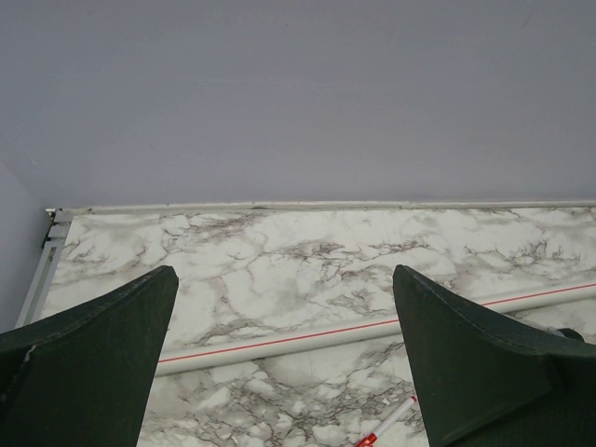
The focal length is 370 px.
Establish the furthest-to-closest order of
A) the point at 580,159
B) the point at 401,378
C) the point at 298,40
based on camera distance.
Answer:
the point at 580,159 > the point at 401,378 > the point at 298,40

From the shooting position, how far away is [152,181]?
57.2 centimetres

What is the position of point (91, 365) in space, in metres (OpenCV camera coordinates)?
(-0.052, 0.034, 0.090)

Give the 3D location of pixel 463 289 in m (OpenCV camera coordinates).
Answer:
(0.250, 0.094, 0.560)

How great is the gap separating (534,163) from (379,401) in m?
0.456

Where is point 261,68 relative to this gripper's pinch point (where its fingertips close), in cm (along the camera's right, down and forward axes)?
(-4.0, -20.6, 27.6)

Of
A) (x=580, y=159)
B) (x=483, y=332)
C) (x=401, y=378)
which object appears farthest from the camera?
(x=580, y=159)

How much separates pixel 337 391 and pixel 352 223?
10.47 inches

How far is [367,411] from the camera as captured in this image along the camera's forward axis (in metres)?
0.455

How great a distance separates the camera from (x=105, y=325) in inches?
3.79

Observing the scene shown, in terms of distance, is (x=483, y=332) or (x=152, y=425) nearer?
(x=483, y=332)

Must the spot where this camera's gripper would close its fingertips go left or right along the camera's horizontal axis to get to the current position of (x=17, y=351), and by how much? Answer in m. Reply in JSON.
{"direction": "left", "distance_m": 0.046}

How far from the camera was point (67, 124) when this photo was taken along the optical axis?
476 mm

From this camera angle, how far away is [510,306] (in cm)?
54.3

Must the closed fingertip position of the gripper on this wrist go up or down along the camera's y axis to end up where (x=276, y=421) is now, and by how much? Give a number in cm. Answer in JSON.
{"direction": "down", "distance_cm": 21.7}

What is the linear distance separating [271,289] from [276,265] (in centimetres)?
3.9

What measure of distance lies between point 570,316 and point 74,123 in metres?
0.760

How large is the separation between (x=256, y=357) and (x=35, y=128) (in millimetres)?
420

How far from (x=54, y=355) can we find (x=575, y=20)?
1.769 ft

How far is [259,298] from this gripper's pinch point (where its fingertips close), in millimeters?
394

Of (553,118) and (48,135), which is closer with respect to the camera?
(48,135)

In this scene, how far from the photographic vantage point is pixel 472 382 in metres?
0.080

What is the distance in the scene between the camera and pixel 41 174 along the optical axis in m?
0.545

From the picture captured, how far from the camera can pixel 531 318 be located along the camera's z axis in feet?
1.771

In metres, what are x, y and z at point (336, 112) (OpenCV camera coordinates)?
(0.047, -0.154, 0.485)

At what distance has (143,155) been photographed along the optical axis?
1.740ft

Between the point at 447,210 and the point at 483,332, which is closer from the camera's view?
the point at 483,332
